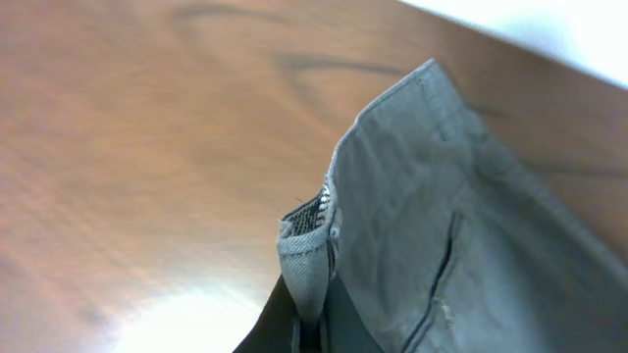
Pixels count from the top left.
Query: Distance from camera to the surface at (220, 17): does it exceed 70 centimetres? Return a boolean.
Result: false
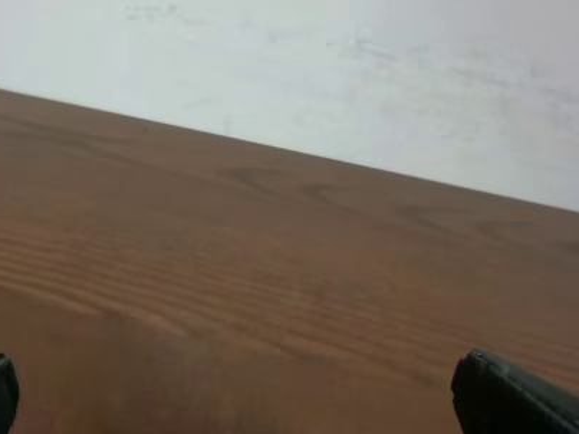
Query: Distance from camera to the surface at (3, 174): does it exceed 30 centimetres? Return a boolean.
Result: true
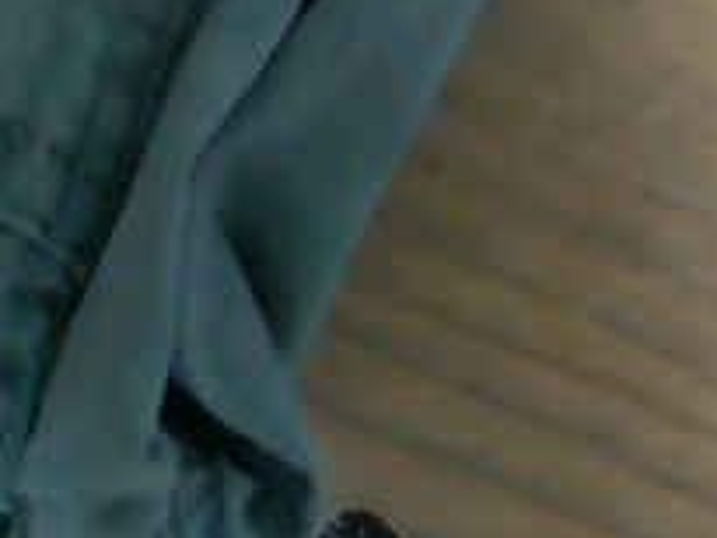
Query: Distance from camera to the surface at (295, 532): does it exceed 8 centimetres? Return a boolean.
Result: true
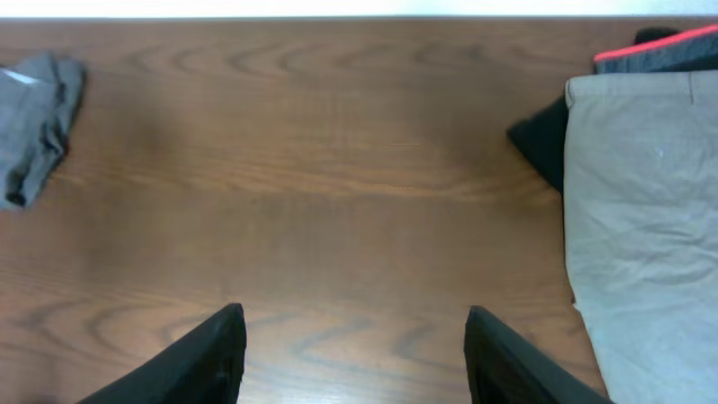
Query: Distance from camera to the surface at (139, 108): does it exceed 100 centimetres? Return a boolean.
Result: false
